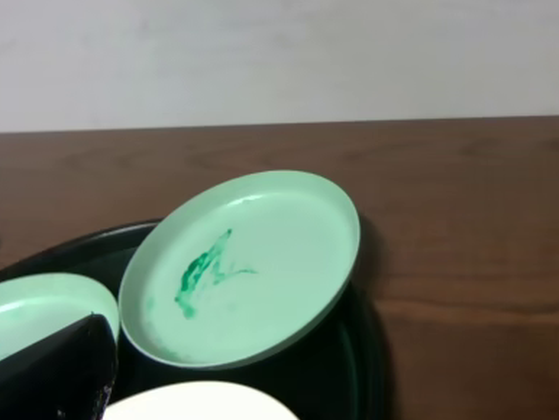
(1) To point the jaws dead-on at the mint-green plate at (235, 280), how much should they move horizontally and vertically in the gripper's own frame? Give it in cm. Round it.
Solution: Left: 8 centimeters and down: 14 centimeters.
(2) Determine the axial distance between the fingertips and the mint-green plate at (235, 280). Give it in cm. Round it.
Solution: 22 centimeters.
